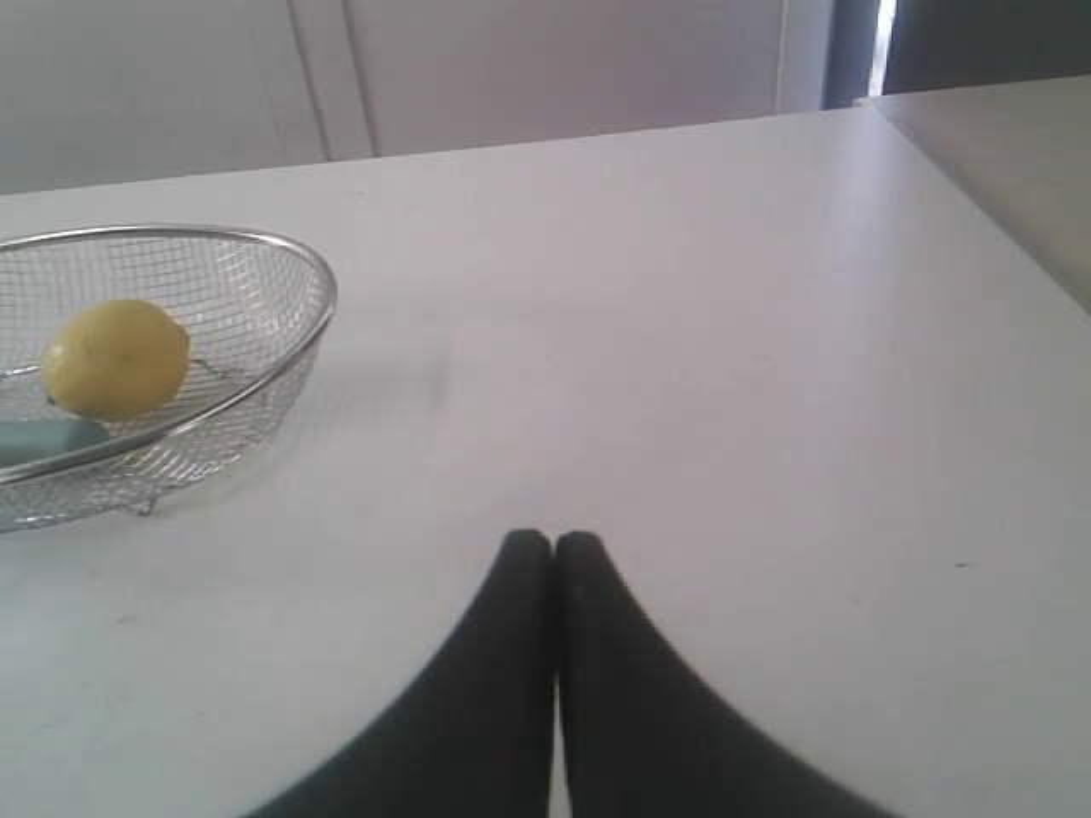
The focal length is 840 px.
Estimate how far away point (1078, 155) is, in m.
0.595
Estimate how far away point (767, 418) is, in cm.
38.7
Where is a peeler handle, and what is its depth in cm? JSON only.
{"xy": [48, 442], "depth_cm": 40.1}
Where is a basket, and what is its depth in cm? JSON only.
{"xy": [317, 316], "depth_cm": 39.9}
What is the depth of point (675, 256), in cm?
52.3
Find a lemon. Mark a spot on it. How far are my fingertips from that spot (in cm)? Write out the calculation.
Where the fingertips would meet: at (539, 594), depth ≈ 12.0 cm
Lemon: at (118, 358), depth ≈ 41.1 cm
Ahead = object depth - fingertip depth = 41.1 - 12.0 = 29.1 cm
Right of the fingertips ≈ -20.5 cm
Down from the fingertips ≈ -3.8 cm
Total distance = sqrt(ahead^2 + right^2 + down^2) = sqrt(29.1^2 + (-20.5)^2 + (-3.8)^2) = 35.8 cm
